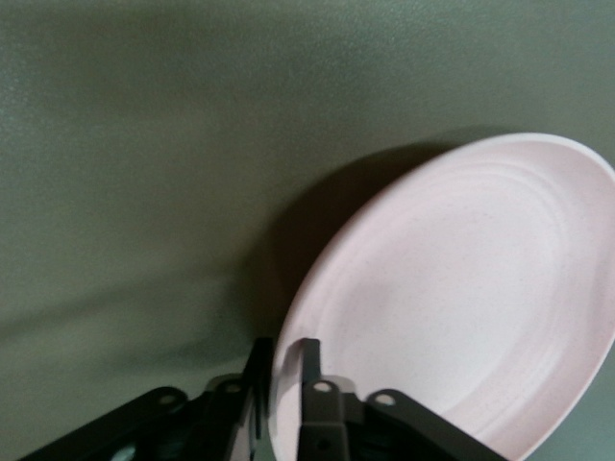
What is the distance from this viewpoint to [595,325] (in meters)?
0.204

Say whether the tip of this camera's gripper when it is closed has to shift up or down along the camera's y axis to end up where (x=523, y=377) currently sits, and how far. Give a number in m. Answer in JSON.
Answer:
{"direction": "down", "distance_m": 0.022}

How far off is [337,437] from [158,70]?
0.115 m

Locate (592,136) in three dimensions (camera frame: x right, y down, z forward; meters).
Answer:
(0.145, -0.050, 0.190)

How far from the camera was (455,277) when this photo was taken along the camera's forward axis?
0.178m

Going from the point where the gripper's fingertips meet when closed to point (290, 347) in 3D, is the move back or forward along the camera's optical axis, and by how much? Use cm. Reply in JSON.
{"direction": "back", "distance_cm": 2.8}

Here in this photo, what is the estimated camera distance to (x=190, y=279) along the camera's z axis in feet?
0.464

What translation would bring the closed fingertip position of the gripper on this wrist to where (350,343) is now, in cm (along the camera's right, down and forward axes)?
(2.8, -1.3, 0.4)

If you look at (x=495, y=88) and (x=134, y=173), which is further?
(x=495, y=88)

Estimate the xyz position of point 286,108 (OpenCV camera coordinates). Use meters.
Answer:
(-0.008, -0.045, 0.131)

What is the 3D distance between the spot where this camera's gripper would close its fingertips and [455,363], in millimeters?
96

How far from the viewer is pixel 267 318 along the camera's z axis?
160 mm

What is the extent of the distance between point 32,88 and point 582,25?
213 millimetres

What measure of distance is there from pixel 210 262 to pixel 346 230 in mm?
53

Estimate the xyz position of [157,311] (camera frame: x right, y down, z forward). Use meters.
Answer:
(-0.058, 0.029, 0.141)

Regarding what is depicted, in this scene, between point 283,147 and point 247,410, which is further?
point 283,147

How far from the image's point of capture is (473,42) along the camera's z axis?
14.7 cm

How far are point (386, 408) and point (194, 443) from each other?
0.173ft

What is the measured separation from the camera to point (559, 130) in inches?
7.10

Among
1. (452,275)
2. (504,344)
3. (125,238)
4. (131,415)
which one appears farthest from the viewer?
(504,344)

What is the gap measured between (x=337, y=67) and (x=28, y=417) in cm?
17.2

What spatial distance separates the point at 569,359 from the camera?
0.692 ft

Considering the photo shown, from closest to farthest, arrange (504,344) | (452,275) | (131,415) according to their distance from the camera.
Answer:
1. (131,415)
2. (452,275)
3. (504,344)

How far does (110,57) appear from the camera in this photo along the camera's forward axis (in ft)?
0.354

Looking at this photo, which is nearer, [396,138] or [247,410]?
[247,410]

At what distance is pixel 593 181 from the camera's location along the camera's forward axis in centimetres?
16.5

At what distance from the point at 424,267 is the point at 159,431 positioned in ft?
0.395
